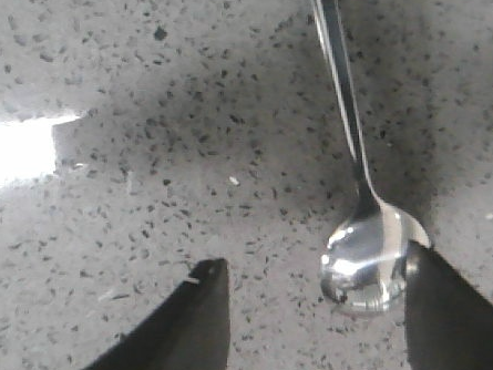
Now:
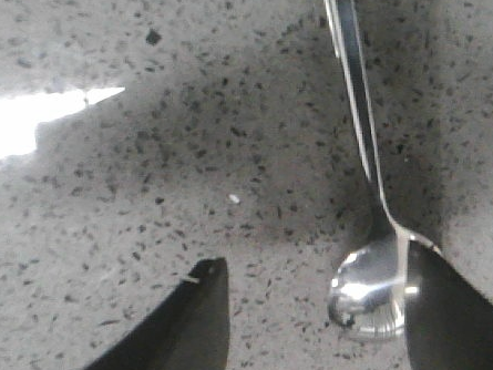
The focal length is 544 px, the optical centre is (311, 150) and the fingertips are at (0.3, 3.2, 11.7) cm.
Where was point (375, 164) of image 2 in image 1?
[360, 148]
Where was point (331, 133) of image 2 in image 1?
[320, 120]
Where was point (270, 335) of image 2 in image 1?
[268, 309]
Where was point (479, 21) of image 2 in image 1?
[449, 18]
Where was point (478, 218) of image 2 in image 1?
[456, 199]
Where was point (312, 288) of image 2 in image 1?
[306, 265]
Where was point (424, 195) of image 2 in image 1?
[406, 177]
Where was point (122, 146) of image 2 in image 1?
[133, 132]
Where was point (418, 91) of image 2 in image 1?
[397, 81]
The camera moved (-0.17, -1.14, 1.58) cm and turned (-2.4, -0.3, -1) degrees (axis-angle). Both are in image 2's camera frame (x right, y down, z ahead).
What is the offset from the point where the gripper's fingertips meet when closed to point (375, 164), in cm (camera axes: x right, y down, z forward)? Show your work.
Same point in image 1: (360, 148)
Lens distortion: small
Without the rotation = (360, 148) rotated by (2.4, 0.3, 1) degrees = (363, 126)
Shift in y = 126 − 164 = -38 px
Pixels from centre = 126 − 150 = -24 px
Depth = (focal length × move down − pixels from centre × move ahead) / shift = (544 × (-1.14) − (-24) × 1.58) / (-38) = (-620.16 − (-37.92)) / (-38) = -582.24 / (-38) = 15.3 cm
Right of the camera = (x − centre x) × depth / focal length = (375 − 311) × 15.3 / 544 = 1.8 cm
Down from the camera = (y − centre y) × depth / focal length = (164 − 150) × 15.3 / 544 = 0.4 cm
From the fingertips = (right, down, depth) − fingertips = (1.8, 0.4, 15.3) − (0.3, 3.2, 11.7) = (1.5, -2.8, 3.6) cm
Would the fingertips close on that exact spot? no
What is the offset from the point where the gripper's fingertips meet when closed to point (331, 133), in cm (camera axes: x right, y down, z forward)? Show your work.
Same point in image 1: (320, 120)
Lens distortion: small
Without the rotation = (320, 120) rotated by (2.4, 0.3, 1) degrees = (324, 97)
Shift in y = 97 − 133 = -36 px
Pixels from centre = 97 − 150 = -53 px
Depth = (focal length × move down − pixels from centre × move ahead) / shift = (544 × (-1.14) − (-53) × 1.58) / (-36) = (-620.16 − (-83.74)) / (-36) = -536.42 / (-36) = 14.9 cm
Right of the camera = (x − centre x) × depth / focal length = (331 − 311) × 14.9 / 544 = 0.5 cm
Down from the camera = (y − centre y) × depth / focal length = (133 − 150) × 14.9 / 544 = -0.5 cm
From the fingertips = (right, down, depth) − fingertips = (0.5, -0.5, 14.9) − (0.3, 3.2, 11.7) = (0.2, -3.7, 3.2) cm
Would the fingertips close on that exact spot? no
